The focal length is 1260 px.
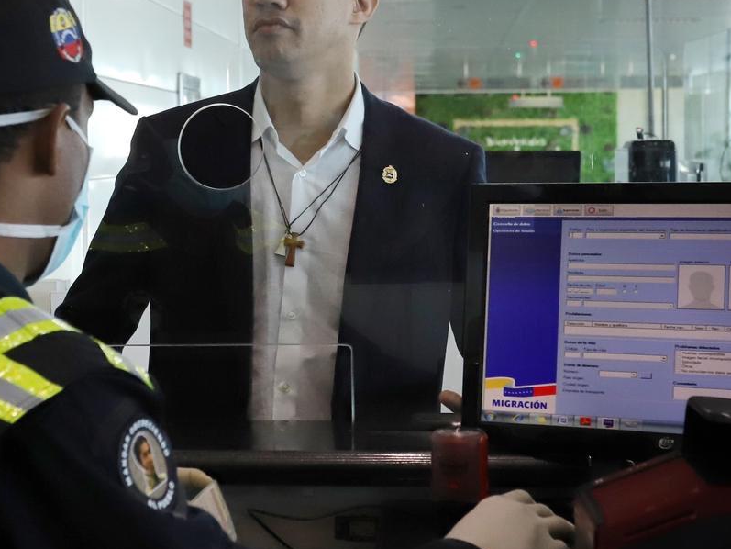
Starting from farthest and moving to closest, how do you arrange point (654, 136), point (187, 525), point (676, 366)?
1. point (654, 136)
2. point (676, 366)
3. point (187, 525)

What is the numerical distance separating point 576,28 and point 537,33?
0.13 metres

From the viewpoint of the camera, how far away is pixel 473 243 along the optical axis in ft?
5.20

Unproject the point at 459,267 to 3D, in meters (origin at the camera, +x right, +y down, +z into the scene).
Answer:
(0.16, -0.01, 2.17)

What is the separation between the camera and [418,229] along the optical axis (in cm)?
215

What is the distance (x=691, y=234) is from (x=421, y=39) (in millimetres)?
1159

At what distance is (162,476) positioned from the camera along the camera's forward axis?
94 centimetres

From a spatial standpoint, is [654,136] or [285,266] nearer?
[285,266]

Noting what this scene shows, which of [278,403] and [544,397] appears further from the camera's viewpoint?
[278,403]

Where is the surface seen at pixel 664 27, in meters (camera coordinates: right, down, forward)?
(0.76, -0.63, 3.24)

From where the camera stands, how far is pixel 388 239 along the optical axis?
2.14 metres

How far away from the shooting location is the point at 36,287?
3.01 metres

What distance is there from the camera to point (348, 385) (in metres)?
2.04

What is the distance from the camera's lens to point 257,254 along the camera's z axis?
2172 mm

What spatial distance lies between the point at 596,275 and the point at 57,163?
73 centimetres

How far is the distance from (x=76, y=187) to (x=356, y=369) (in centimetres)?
110

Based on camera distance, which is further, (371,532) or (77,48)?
(371,532)

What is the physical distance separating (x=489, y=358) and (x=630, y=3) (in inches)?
65.9

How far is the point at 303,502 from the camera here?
1.78 m

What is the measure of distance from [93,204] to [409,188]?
56cm

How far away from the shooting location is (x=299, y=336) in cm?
213

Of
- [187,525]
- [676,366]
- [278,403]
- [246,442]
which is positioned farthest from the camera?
[278,403]

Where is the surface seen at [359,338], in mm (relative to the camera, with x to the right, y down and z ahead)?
(-10, 109, 2146)
